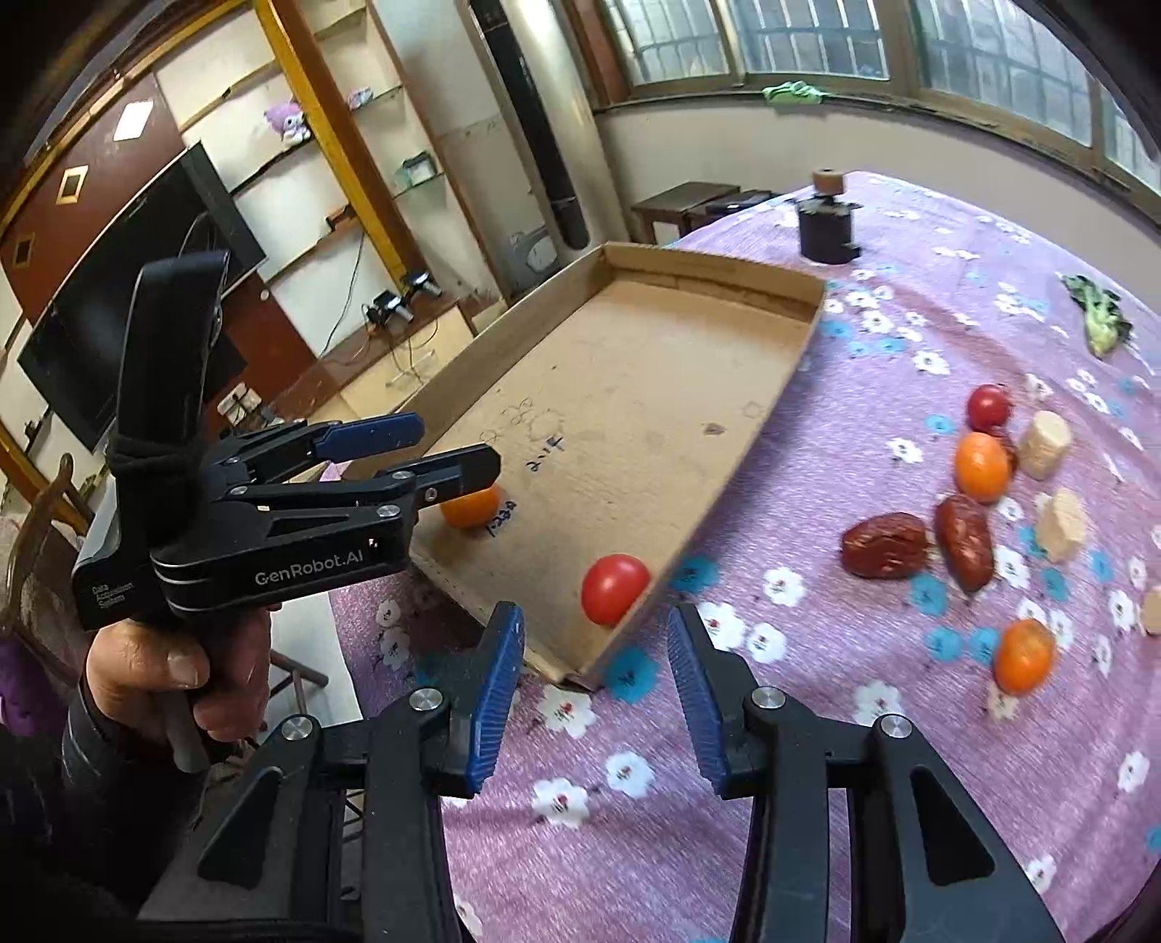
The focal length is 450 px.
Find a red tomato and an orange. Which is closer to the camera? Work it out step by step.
Red tomato: pixel (614, 588), depth ≈ 18.3 cm
Orange: pixel (472, 507), depth ≈ 23.5 cm
Comparison: 18.3 < 23.5
Closer: red tomato
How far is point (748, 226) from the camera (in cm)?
41.0
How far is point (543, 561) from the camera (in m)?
0.23
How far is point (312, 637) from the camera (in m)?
1.24
